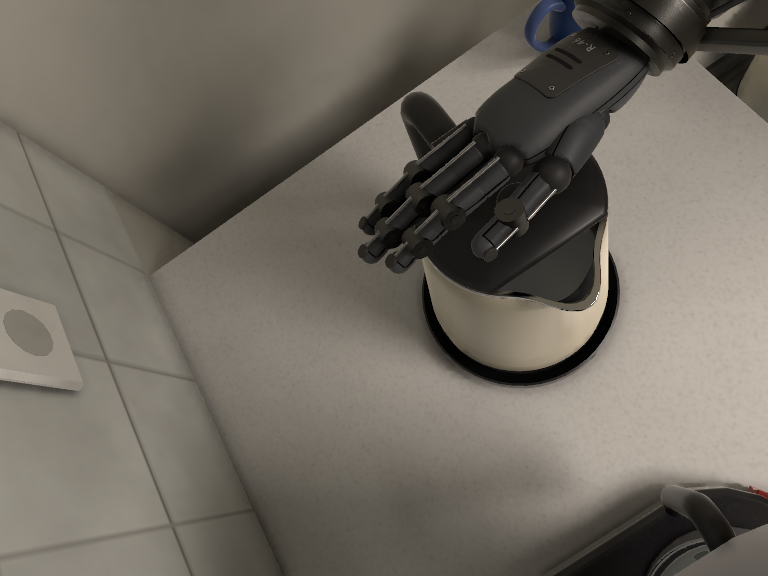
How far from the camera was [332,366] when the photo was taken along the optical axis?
1.886ft

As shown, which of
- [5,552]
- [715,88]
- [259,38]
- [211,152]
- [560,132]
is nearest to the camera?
[560,132]

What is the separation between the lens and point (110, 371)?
473mm

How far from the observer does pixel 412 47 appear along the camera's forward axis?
809 mm

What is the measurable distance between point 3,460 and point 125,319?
237mm

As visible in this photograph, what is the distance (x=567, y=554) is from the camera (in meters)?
0.47

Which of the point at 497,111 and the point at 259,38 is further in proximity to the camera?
the point at 259,38

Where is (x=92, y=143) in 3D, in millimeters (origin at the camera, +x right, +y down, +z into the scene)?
(-342, -169, 657)

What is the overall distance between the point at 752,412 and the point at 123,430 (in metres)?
0.51

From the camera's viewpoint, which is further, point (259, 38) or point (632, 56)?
point (259, 38)

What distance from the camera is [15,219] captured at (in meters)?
0.48

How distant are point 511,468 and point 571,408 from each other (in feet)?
0.25

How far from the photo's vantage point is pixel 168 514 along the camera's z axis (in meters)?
0.43

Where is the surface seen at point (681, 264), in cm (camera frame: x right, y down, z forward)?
(27.4, -2.2, 51.6)

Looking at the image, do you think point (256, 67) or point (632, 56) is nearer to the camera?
point (632, 56)

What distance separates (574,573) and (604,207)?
29.3 centimetres

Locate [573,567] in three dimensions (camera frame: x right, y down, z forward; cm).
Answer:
(14.9, 22.0, 44.1)

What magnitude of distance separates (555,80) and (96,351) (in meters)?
0.41

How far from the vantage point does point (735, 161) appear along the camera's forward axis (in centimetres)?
53.0

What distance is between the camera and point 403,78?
2.798 ft

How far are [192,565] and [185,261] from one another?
35.1 centimetres

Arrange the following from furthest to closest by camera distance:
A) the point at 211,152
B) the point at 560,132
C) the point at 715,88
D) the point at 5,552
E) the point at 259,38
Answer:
the point at 211,152, the point at 259,38, the point at 715,88, the point at 5,552, the point at 560,132

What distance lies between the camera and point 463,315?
15.62 inches
